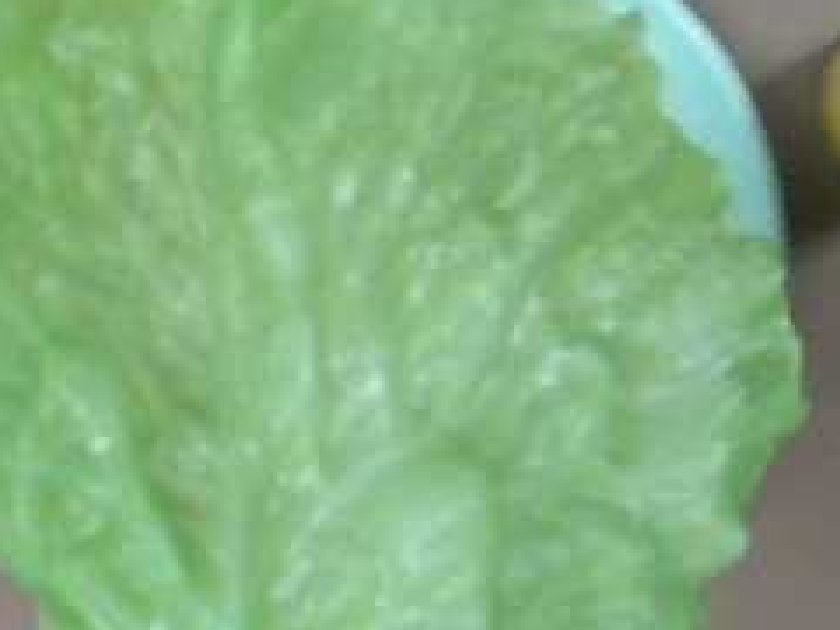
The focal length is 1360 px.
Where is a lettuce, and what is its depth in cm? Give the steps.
Position in the image: (278, 267)
Endpoints: (0, 569), (709, 160)
Size in the image = sqrt((709 - 0)^2 + (569 - 160)^2) = 819 px
True size ≈ 8.8 cm
Distance = focal length * true size / size in the image = 1360 * 8.8 / 819 = 14.6 cm
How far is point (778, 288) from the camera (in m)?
0.155
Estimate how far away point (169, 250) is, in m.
0.136
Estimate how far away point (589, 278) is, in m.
0.146
